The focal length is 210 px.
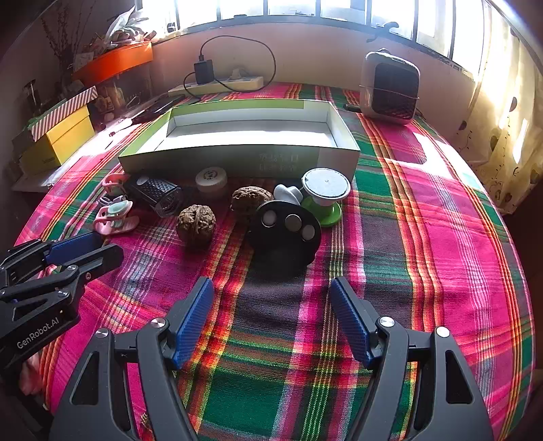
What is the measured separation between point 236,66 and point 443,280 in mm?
667

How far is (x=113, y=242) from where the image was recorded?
0.147m

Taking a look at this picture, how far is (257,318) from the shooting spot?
0.112 m

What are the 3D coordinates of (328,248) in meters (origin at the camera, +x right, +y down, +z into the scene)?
(0.041, 0.015, 0.142)

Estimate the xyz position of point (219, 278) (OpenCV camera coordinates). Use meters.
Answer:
(-0.032, 0.033, 0.128)

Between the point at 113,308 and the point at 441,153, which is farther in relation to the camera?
the point at 441,153

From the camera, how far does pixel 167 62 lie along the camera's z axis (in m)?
0.459

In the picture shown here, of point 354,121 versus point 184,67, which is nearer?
point 354,121

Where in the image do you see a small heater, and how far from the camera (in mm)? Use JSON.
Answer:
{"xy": [390, 88], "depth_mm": 253}

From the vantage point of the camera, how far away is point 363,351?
6.4cm

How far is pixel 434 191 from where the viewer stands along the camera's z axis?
184mm

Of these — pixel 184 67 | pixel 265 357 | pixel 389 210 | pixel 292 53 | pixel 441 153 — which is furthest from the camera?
pixel 184 67

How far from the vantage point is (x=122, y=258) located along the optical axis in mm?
129

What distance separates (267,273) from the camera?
0.430ft

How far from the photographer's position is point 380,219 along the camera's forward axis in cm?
15.7

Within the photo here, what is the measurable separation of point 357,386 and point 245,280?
0.095 m

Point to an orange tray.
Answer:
[115,61]

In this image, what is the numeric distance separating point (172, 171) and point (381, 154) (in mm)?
245

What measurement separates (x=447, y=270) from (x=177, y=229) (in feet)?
0.690
